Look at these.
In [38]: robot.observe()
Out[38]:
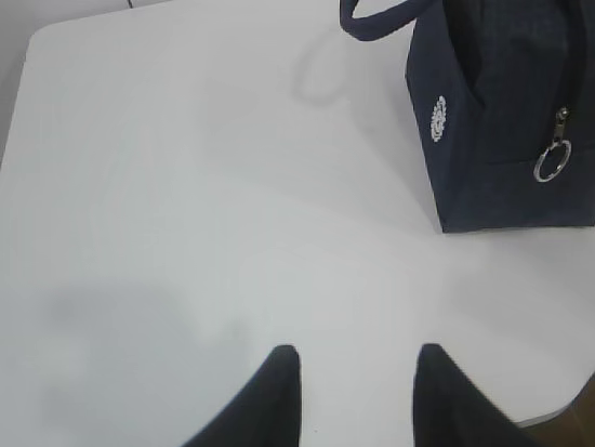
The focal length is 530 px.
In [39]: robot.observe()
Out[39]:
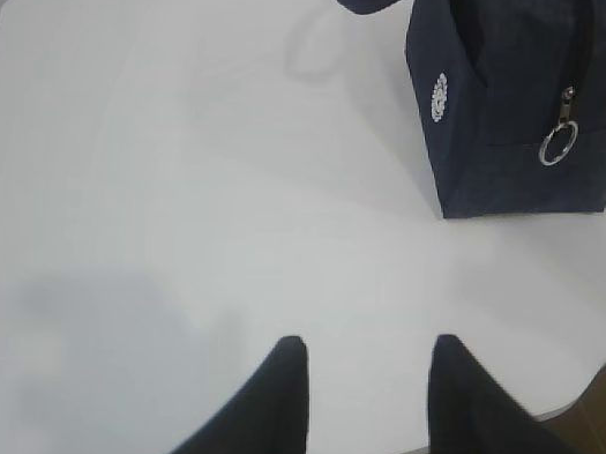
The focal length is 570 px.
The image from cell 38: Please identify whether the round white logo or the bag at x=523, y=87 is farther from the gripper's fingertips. The round white logo.
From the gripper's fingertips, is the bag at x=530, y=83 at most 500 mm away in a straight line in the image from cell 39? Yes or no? Yes.
